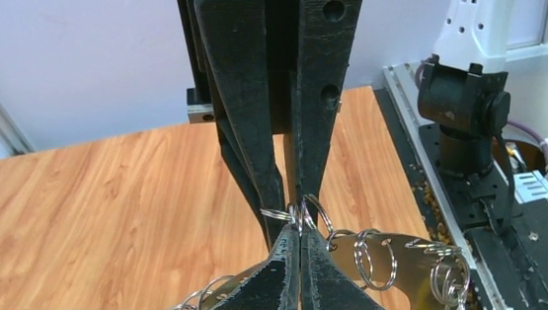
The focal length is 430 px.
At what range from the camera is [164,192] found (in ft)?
2.087

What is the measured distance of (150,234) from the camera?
0.568m

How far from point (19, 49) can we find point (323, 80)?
0.780 metres

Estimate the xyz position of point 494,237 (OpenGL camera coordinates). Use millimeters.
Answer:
(236, -88, -435)

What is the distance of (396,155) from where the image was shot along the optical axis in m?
0.580

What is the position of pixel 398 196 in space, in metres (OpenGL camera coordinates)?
(0.155, -0.052, -0.518)

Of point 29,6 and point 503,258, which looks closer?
point 503,258

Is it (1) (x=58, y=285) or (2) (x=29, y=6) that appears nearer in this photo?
(1) (x=58, y=285)

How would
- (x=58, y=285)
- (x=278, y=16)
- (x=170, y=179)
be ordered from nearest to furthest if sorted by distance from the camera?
(x=278, y=16) < (x=58, y=285) < (x=170, y=179)

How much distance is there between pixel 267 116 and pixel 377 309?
10.1 cm

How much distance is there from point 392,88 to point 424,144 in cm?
18.0

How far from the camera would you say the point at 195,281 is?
0.485m

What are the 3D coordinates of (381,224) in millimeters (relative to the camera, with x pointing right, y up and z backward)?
(126, -81, -488)

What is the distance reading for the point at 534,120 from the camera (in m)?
0.571

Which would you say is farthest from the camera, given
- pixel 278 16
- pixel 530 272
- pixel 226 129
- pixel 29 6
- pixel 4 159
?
pixel 4 159

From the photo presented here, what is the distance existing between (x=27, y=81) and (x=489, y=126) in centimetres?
77.8

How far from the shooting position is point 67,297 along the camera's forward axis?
51.2 centimetres

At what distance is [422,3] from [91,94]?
61.4 cm

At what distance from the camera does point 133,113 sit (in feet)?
2.785

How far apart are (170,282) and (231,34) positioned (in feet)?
1.337

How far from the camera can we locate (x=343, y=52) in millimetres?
159

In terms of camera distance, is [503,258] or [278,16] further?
[503,258]

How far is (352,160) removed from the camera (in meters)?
0.594
